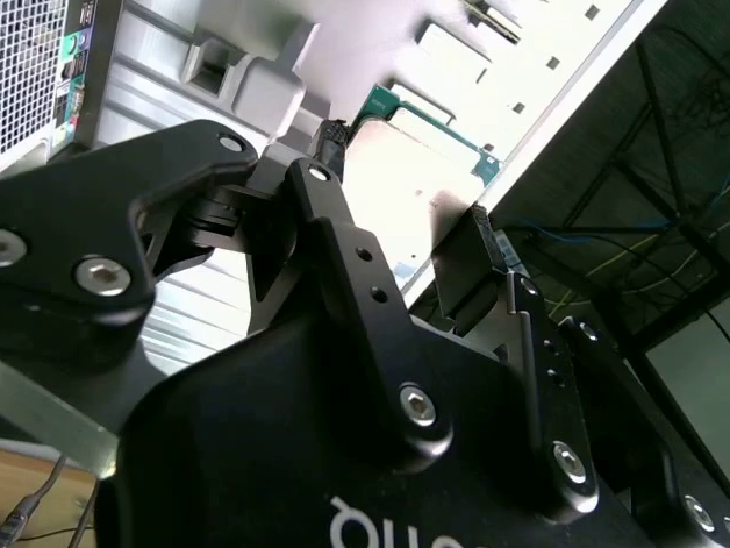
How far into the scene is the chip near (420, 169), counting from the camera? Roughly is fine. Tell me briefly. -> It's roughly 142 mm from the lens.
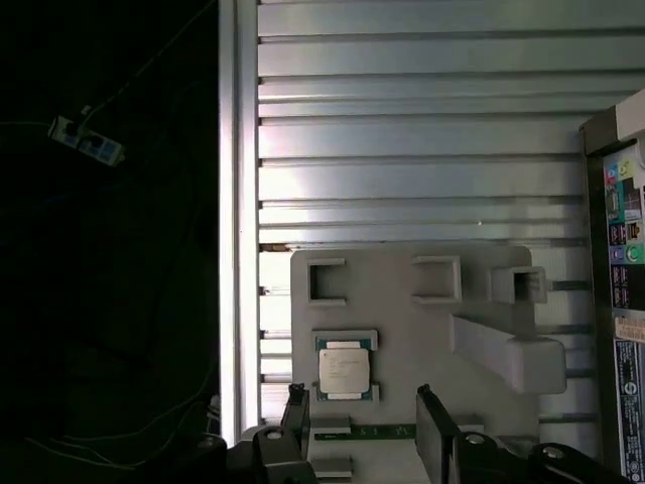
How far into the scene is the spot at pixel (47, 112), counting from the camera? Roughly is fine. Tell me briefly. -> It's roughly 1200 mm from the lens.
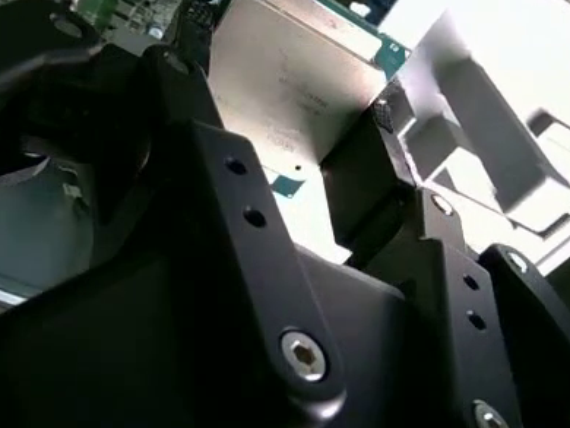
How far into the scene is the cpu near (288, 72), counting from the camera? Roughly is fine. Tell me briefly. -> It's roughly 142 mm from the lens.
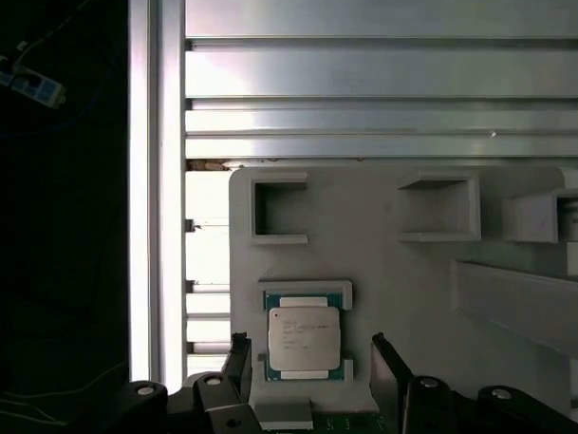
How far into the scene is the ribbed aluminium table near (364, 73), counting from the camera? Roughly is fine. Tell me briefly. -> It's roughly 250 mm from the lens.
